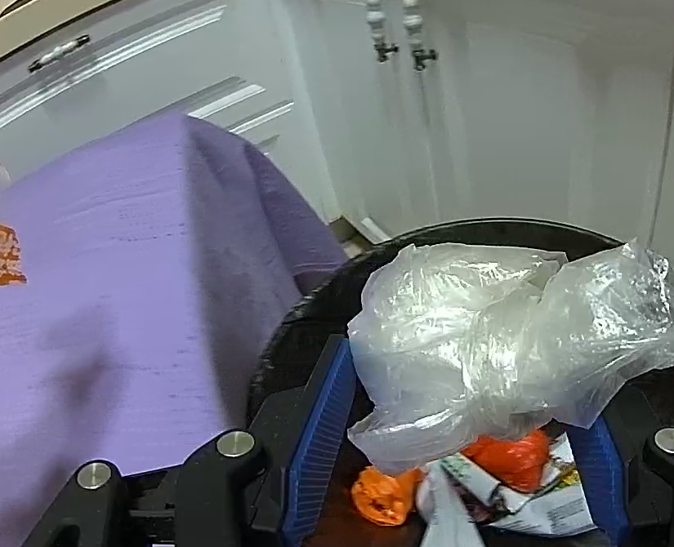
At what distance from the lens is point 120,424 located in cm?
20.3

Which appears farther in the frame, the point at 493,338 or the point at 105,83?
the point at 105,83

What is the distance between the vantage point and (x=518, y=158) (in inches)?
20.24

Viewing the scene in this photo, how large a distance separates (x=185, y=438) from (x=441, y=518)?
0.184 metres

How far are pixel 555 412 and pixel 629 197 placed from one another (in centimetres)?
39.8

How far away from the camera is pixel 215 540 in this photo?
62 millimetres

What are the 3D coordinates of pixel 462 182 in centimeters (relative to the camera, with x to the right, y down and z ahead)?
(16.5, -12.0, 64.1)

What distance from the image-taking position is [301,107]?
0.989 m

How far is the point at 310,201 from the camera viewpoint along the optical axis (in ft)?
3.673

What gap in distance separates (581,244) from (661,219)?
0.135 m

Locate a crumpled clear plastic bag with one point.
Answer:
(511,326)

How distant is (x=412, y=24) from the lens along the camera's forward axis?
50.9cm

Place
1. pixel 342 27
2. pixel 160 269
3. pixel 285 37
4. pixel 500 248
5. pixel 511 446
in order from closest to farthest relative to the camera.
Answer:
pixel 500 248 < pixel 160 269 < pixel 511 446 < pixel 342 27 < pixel 285 37

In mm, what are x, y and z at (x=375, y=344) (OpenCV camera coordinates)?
(8, 16, 111)

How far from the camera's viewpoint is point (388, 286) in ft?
0.391

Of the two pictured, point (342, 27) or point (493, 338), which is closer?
point (493, 338)

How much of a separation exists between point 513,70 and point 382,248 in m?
0.246

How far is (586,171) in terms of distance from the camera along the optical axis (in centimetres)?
43.0
